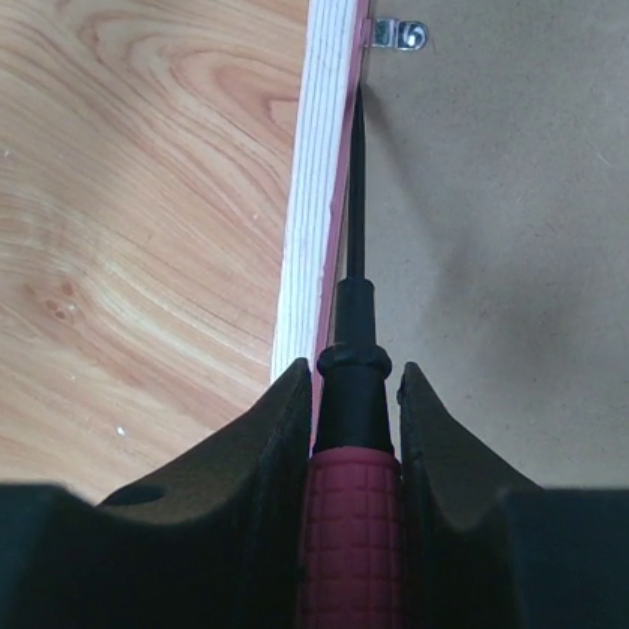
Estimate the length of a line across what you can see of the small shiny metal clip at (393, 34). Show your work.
Actual size ≈ 1.5 cm
Opposite edges: (373, 32), (427, 38)
Size in the image = √((427 − 373)² + (38 − 32)²) = 54 px
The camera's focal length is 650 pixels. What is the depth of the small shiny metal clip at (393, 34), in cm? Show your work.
Distance = focal length × actual size / size in the image = 650 × 1.5 / 54 = 18.1 cm
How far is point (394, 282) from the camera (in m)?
0.196
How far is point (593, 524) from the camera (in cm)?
3.3
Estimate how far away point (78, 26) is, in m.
0.224
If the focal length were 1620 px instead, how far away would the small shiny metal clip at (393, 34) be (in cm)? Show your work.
Distance = focal length × actual size / size in the image = 1620 × 1.5 / 54 = 45.0 cm
